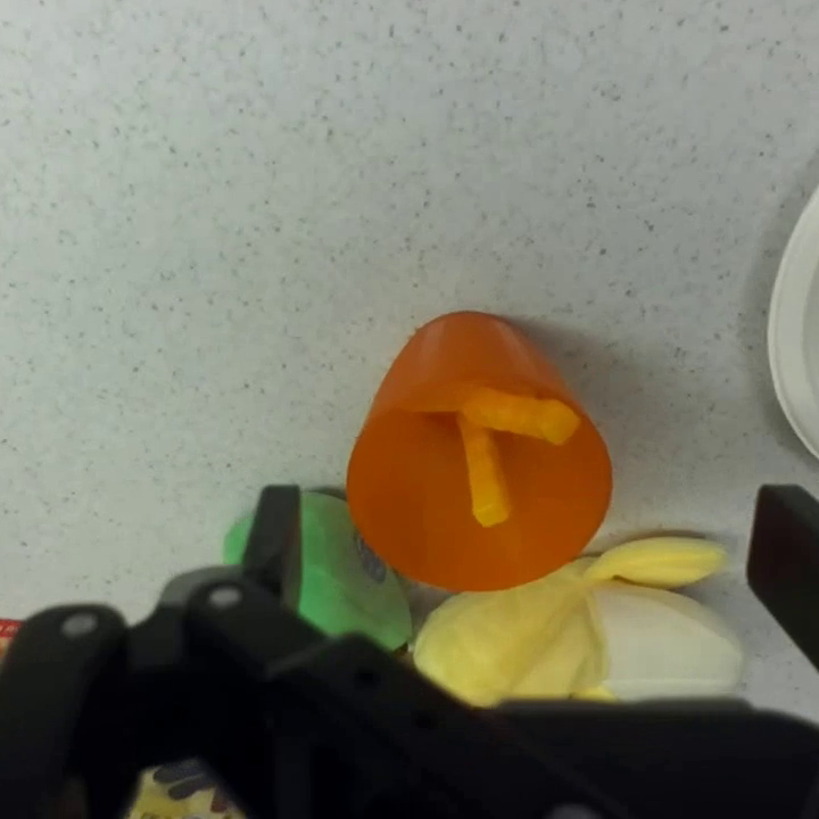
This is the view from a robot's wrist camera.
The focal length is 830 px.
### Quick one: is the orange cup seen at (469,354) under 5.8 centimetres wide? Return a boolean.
False

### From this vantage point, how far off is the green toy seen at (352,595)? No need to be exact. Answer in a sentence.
The depth of the green toy seen at (352,595) is 31 centimetres.

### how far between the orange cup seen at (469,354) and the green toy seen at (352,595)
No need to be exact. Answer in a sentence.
The straight-line distance between the orange cup seen at (469,354) and the green toy seen at (352,595) is 11 centimetres.

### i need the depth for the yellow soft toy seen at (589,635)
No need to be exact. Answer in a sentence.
In camera coordinates, the yellow soft toy seen at (589,635) has a depth of 32 centimetres.

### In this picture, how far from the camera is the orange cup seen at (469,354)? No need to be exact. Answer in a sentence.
The distance between the lens and the orange cup seen at (469,354) is 26 centimetres.

